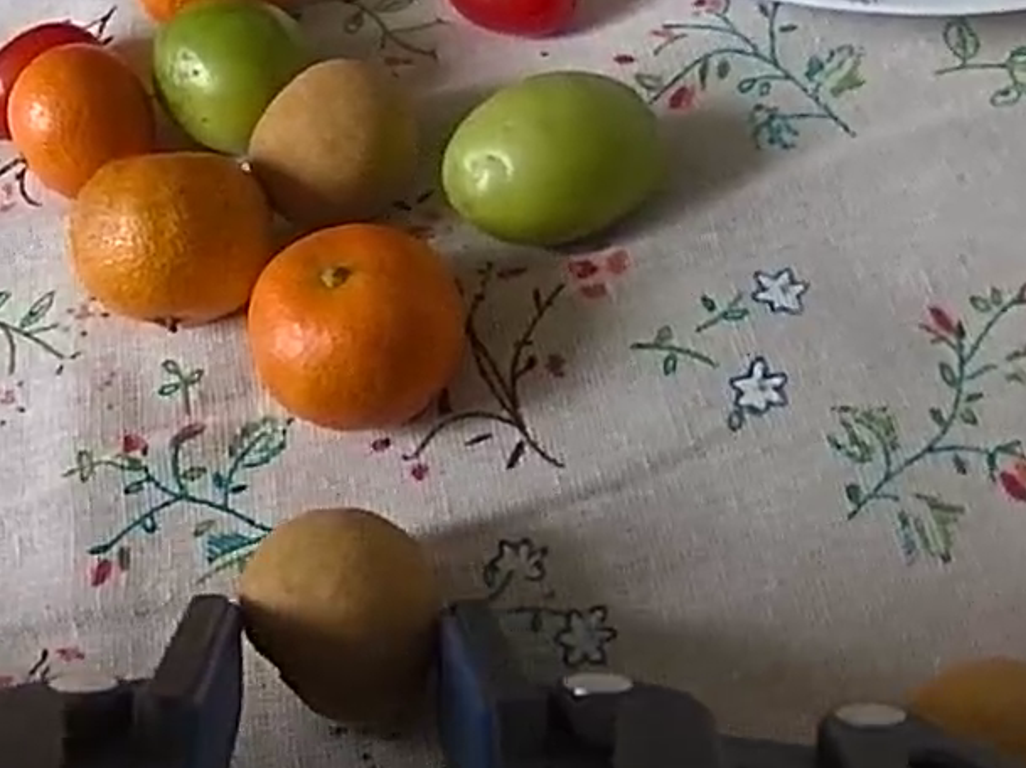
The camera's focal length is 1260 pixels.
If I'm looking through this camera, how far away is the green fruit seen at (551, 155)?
around 19.1 cm
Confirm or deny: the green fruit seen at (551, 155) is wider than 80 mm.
no
